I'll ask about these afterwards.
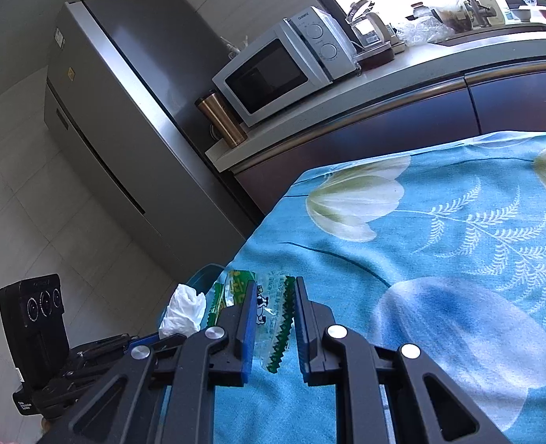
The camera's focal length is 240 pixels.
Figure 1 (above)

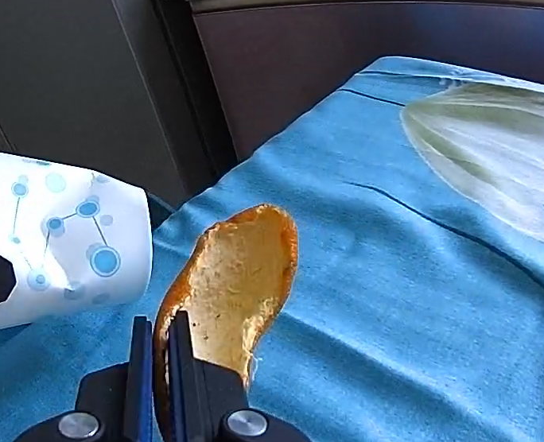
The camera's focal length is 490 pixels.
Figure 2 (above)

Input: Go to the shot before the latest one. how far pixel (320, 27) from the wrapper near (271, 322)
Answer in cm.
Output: About 74 cm
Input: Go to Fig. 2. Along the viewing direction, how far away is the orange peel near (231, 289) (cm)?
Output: About 13 cm
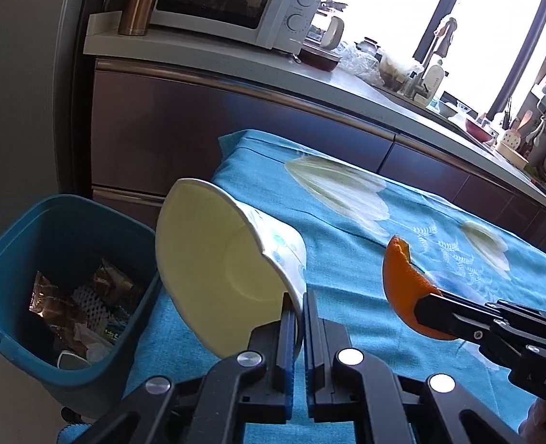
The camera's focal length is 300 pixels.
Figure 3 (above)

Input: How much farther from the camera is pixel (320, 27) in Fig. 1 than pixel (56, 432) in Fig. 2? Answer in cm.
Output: 45 cm
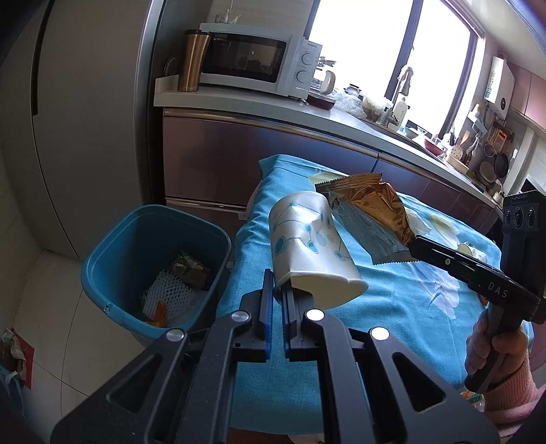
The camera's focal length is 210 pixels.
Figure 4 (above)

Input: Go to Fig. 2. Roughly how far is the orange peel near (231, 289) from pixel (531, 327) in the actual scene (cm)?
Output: About 14 cm
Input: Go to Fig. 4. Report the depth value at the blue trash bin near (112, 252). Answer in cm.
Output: About 25 cm
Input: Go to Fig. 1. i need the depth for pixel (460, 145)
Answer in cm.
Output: About 21 cm
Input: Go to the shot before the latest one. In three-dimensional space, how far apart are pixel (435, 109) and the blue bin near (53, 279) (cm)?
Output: About 149 cm
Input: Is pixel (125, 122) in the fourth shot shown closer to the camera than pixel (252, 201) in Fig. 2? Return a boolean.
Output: False
